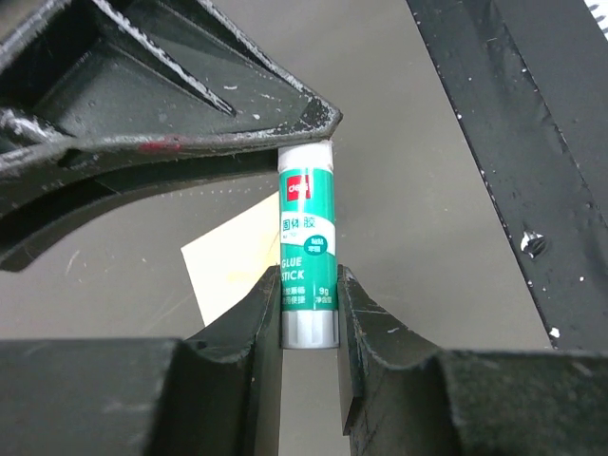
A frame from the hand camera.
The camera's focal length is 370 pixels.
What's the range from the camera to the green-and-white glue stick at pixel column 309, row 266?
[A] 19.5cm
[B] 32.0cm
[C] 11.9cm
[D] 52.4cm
C
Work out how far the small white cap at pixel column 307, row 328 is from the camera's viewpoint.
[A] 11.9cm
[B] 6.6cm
A
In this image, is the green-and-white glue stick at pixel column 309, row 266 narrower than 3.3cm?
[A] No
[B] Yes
B
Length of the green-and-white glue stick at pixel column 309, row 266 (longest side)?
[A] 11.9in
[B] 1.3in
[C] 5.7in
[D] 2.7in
D
